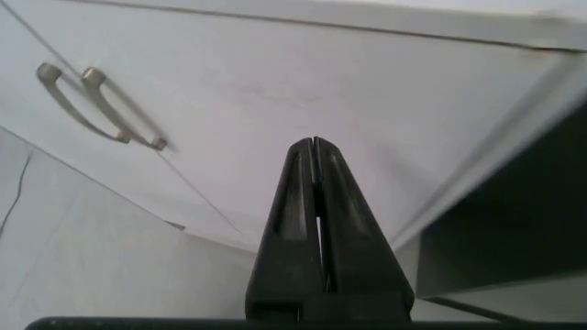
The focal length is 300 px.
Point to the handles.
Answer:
(100, 103)

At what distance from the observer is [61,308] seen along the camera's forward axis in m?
0.924

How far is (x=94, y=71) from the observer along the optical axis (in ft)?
0.839
